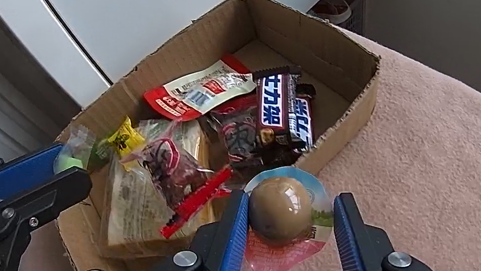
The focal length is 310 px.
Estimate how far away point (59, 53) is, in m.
0.217
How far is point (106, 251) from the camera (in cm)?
18.4
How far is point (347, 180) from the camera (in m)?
0.229
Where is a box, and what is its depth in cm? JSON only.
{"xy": [265, 34], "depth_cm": 30.5}
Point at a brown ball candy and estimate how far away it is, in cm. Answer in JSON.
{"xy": [279, 213], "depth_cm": 11.0}
